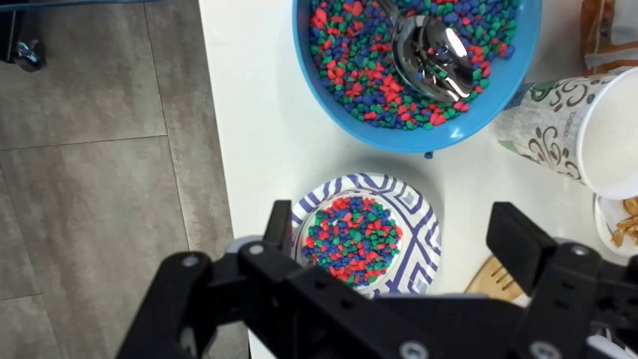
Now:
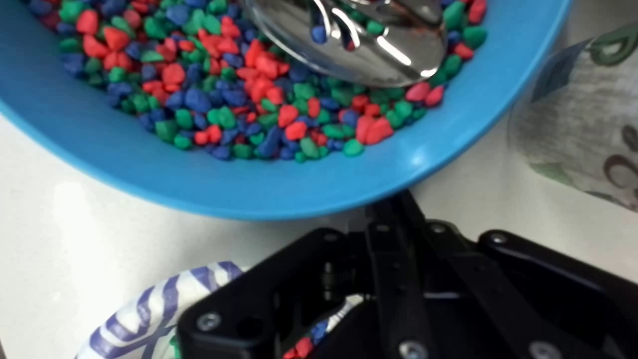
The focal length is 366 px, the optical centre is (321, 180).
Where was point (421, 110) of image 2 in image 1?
[458, 113]
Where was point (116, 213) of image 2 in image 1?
[296, 148]
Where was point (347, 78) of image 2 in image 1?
[427, 95]
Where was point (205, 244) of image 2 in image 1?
[336, 167]
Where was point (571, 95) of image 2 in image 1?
[520, 111]
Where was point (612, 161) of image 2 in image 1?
[531, 141]
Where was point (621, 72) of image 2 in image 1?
[539, 105]
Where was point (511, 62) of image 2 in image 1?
[498, 98]
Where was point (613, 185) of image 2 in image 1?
[531, 151]
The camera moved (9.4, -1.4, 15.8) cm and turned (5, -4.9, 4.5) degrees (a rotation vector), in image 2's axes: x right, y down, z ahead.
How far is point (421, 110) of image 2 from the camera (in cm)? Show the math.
In image 1: (458, 113)
Lens distortion: small
Corrected for the turn = (458, 113) rotated by (-5, 4.9, -4.5) degrees = (488, 132)
Shift in x = 488 - 421 = 67 px
Pixels from centre = 488 - 321 = 167 px
Depth = (focal length · move right - pixels from centre · move ahead) / shift = (366 · 9.4 - 167 · 15.8) / 67 = (3440.4 - 2638.6) / 67 = 801.8 / 67 = 12.0 cm
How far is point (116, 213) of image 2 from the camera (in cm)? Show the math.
In image 1: (296, 148)
Lens distortion: small
Corrected for the turn = (296, 148) rotated by (-5, 4.9, -4.5) degrees = (326, 181)
Shift in x = 326 - 116 = 210 px
Pixels from centre = 326 - 321 = 5 px
Depth = (focal length · move right - pixels from centre · move ahead) / shift = (366 · 9.4 - 5 · 15.8) / 210 = (3440.4 - 79) / 210 = 3361.4 / 210 = 16.0 cm
